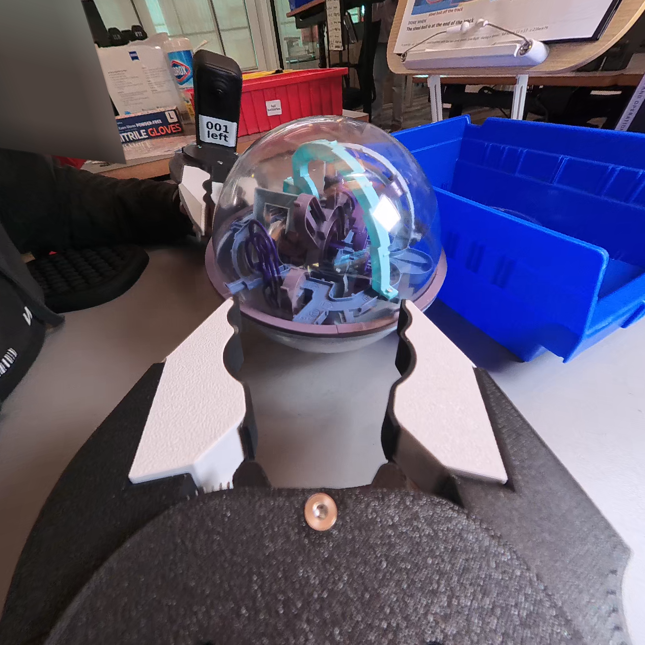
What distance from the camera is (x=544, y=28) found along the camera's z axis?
28.8 cm

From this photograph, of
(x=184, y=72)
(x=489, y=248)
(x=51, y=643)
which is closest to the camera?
(x=51, y=643)

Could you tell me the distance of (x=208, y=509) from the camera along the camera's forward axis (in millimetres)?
50

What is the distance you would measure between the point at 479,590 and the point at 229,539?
0.132ft

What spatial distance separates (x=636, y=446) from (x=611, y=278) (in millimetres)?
177

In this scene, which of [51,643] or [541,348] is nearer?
[51,643]

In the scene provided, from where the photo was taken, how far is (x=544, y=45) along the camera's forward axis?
0.947ft

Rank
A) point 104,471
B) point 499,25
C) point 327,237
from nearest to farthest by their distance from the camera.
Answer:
point 104,471, point 327,237, point 499,25

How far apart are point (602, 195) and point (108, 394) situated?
0.49 meters

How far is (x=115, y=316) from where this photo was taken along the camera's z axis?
0.30m

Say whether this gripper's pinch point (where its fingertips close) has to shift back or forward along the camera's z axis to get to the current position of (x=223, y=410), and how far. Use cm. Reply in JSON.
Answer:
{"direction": "back", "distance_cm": 8.0}

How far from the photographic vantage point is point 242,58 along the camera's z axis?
4980mm

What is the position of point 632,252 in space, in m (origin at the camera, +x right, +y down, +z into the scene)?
(0.301, -0.068, 0.262)

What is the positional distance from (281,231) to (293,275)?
0.082 feet

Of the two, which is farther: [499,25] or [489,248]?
[499,25]

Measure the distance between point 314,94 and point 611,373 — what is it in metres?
0.89

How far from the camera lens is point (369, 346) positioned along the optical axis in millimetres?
231

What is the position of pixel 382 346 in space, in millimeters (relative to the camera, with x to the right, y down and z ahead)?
(51, 20, 231)

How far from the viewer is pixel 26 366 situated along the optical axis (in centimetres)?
25.2

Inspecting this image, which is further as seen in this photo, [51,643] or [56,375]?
[56,375]

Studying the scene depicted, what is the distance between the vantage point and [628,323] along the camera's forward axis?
0.18m

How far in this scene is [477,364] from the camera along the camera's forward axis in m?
0.21

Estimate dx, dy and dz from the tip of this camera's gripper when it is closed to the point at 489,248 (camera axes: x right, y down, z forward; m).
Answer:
(0.113, -0.035, 0.030)

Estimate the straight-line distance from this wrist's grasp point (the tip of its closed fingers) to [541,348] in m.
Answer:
0.16

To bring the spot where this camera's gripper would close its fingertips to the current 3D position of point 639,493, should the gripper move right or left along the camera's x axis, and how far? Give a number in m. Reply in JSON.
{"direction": "right", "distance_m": 0.168}

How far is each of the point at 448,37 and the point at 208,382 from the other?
540mm

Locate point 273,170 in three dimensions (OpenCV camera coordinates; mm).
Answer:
(-25, -78, 140)
